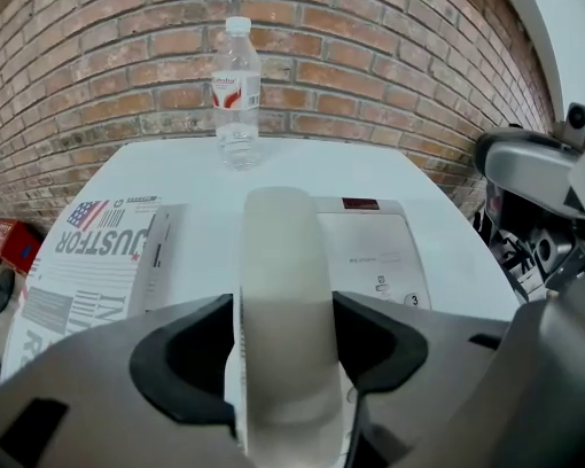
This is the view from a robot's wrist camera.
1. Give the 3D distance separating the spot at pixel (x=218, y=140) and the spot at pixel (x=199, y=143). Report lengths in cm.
13.2
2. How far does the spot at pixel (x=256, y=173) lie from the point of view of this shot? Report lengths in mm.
286
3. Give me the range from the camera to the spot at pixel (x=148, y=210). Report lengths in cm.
15.5
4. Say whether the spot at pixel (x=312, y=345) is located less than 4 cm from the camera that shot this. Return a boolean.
false
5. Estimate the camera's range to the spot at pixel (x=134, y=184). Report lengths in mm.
224
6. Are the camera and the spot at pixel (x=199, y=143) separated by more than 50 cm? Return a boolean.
false
